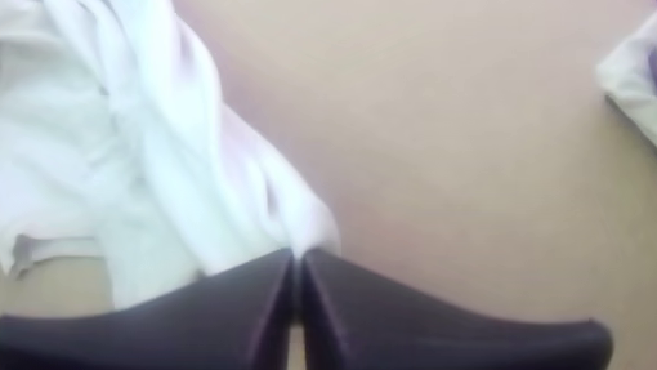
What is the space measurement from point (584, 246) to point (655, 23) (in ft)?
0.465

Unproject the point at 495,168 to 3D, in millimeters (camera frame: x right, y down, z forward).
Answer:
(91, -8, 230)

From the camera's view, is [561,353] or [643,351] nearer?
[561,353]

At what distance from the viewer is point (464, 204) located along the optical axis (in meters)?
0.226

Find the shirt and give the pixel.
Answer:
(157, 170)

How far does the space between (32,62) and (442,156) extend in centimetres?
33.5

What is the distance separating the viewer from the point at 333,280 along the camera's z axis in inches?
2.90

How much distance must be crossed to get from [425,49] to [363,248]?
5.34 inches

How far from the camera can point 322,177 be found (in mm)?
252

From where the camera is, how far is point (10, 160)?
282 millimetres

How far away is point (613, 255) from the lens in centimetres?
19.4

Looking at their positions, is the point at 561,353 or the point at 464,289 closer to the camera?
the point at 561,353

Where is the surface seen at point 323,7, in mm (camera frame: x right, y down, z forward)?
(-2, -132, 311)

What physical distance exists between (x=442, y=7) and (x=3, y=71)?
1.234ft

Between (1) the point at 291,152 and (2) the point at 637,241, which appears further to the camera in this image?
(1) the point at 291,152

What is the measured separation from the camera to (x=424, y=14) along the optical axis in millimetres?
287

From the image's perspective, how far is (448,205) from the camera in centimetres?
22.8

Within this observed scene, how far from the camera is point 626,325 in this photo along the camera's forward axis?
0.178 metres
